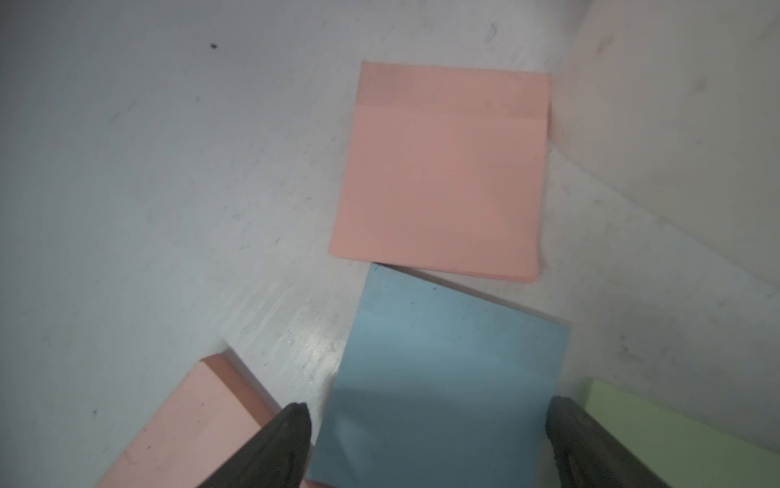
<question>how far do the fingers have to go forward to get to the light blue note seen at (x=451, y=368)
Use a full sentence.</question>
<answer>In the pointing direction, the distance still to close between the jaws and the light blue note seen at (x=451, y=368) is 0.4 inches.</answer>
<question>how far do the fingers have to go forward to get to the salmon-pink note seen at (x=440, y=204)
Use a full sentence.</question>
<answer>In the pointing direction, the distance still to close between the jaws and the salmon-pink note seen at (x=440, y=204) is 1.8 inches.</answer>
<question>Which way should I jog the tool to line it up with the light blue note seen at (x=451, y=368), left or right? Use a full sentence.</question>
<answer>From the hand's current position, the light blue note seen at (x=451, y=368) is to the right.</answer>
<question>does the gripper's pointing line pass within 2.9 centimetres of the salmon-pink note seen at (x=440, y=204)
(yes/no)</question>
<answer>no</answer>
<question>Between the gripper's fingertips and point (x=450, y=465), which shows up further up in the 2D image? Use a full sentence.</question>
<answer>In the 2D image, the gripper's fingertips appear further up.</answer>
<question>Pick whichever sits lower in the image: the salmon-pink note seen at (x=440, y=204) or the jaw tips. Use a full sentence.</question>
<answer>The jaw tips are lower in the image.</answer>
